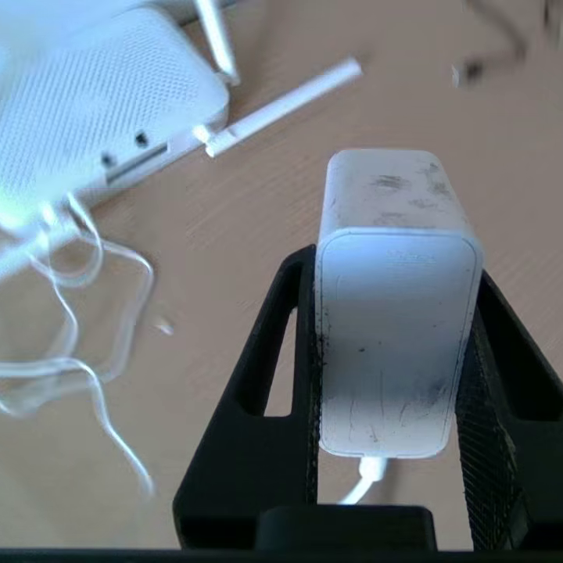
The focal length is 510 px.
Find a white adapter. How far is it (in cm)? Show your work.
Pixel: (400, 249)
Edges: (316, 301), (474, 305)
Span in pixels = sqrt((474 - 316)^2 + (305 - 301)^2) = 158 px
True span ≈ 3.1 cm
Depth = focal length * true span / span in pixels = 510 * 3.1 / 158 = 10.0 cm
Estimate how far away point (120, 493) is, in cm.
35.3
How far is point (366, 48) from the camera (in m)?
0.534
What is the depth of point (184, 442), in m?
0.372
